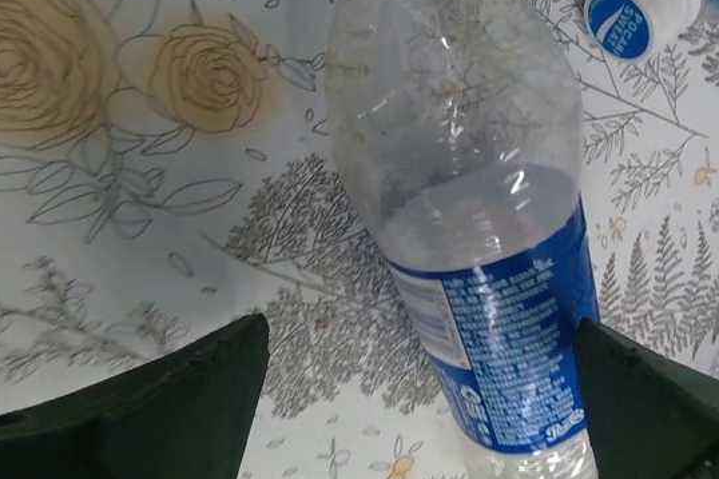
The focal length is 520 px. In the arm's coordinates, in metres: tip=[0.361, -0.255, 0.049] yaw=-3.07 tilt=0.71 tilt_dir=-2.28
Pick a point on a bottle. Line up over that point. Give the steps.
Bottle: pixel (453, 190)
Going straight down, the gripper lands at: (407, 322)
Gap right in the picture ≈ 0.007 m
Gap up in the picture ≈ 0.042 m
Picture right, in the arm's axes = (cos(yaw), sin(yaw)) = (cos(-3.07), sin(-3.07)) = (-0.997, -0.072)
Picture up, in the arm's axes = (-sin(yaw), cos(yaw)) = (0.072, -0.997)
Move = gap right · picture right + gap up · picture up = 0.007 · (-0.997, -0.072) + 0.042 · (0.072, -0.997) = (-0.004, -0.042) m
New position = tip + move = (0.361, -0.255) + (-0.004, -0.042) = (0.357, -0.297) m
Length of the move = √((-0.004)² + (-0.042)²) = 0.042 m
Already lined up (within 0.02 m)? 0.042 ≥ 0.02, so no
